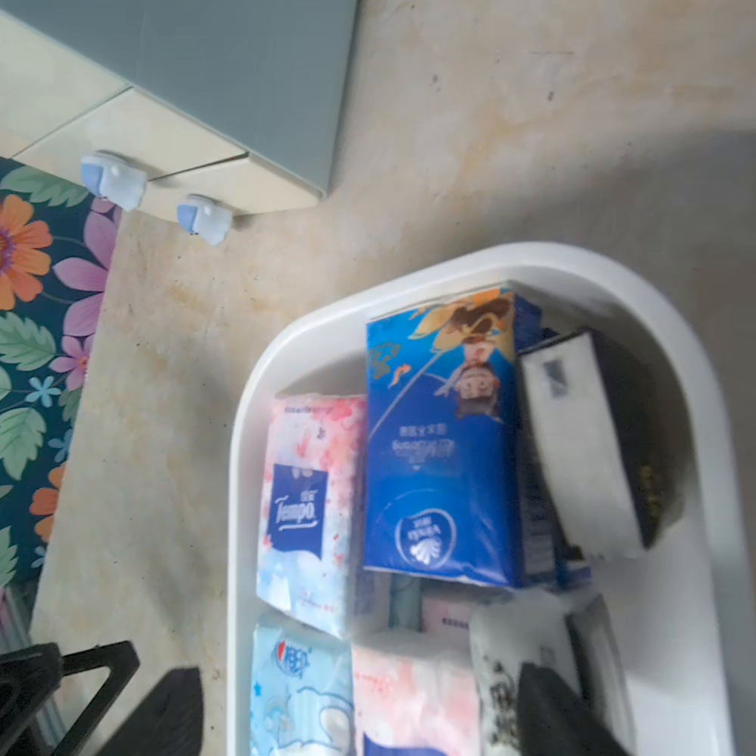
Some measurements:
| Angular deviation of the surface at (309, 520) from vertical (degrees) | 88 |
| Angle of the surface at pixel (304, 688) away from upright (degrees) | 87 |
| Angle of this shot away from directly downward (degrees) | 39 |
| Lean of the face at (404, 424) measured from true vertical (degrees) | 86 |
